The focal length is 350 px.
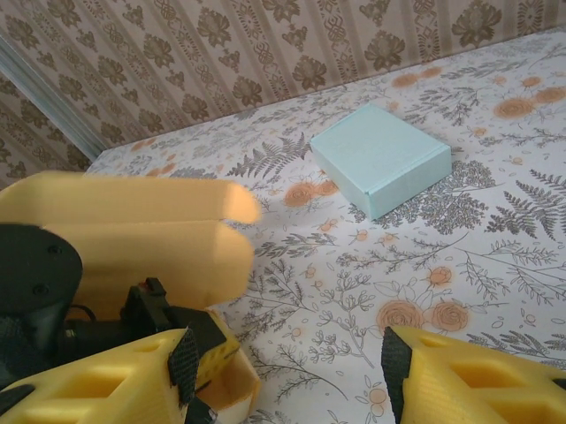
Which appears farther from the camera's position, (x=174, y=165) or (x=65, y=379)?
(x=174, y=165)

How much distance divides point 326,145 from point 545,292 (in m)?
0.277

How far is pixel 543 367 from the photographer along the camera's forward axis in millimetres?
66

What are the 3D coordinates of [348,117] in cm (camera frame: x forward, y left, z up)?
(46.8, -8.5, 12.7)

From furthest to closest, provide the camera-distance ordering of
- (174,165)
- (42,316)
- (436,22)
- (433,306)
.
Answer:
(174,165) → (436,22) → (433,306) → (42,316)

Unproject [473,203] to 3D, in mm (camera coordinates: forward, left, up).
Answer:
(349, -191, 8)

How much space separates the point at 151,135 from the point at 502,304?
33.13 inches

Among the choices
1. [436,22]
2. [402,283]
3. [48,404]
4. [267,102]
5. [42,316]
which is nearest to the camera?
[48,404]

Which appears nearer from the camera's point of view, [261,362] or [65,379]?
[65,379]

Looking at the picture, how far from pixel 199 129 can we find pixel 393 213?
50.6 centimetres

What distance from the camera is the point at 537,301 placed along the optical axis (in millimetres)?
267

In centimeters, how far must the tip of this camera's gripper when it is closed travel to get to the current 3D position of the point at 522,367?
5.3

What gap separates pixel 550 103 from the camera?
1.303 feet

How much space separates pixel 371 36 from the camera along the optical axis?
583mm

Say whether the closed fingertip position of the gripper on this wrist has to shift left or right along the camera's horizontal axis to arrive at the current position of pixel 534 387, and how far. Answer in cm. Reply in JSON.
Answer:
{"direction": "right", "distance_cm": 4.2}

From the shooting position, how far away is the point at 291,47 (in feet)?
2.064

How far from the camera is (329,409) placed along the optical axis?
276 mm

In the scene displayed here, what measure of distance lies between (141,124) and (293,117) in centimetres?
45.0

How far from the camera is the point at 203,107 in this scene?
2.548 feet

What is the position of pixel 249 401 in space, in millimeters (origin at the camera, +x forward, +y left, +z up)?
(289, 30, -160)

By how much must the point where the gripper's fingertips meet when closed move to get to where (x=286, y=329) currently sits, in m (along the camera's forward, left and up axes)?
(0.247, 0.000, -0.080)

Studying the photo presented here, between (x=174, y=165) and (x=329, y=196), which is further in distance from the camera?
(x=174, y=165)

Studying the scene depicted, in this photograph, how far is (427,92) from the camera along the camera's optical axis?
1.661 feet

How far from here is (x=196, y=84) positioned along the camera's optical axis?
2.409 ft

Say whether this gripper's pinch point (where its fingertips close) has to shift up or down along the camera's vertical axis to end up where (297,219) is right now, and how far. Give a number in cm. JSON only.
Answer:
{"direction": "up", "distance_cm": 2.6}

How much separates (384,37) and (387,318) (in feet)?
1.583

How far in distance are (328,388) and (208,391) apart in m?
0.102
